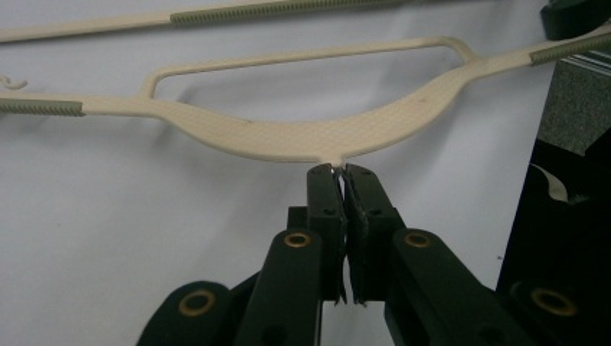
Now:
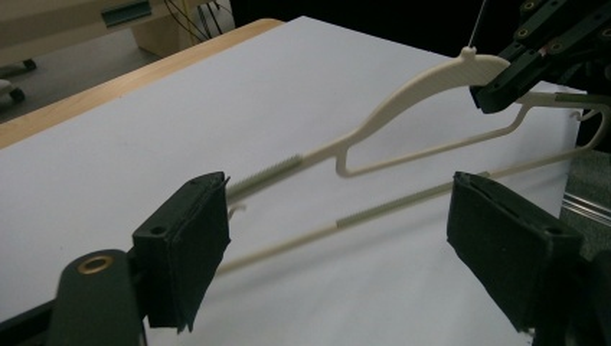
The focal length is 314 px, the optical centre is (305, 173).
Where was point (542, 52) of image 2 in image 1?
moved
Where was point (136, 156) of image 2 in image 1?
out of view
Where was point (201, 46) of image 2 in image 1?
out of view
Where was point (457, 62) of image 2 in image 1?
moved
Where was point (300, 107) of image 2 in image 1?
out of view
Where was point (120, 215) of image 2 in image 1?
out of view
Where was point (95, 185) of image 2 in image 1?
out of view
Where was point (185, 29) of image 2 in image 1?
out of view
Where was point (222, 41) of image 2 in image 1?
out of view
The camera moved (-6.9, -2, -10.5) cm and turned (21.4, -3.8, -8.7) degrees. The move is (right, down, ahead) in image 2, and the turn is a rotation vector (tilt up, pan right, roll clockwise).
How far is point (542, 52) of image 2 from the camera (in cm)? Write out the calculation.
In image 1: it moved, so can't triangulate
Depth by eye ≈ 19.7 cm
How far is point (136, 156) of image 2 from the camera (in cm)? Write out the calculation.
In image 1: out of view, so can't triangulate
Depth by eye ≈ 33.2 cm
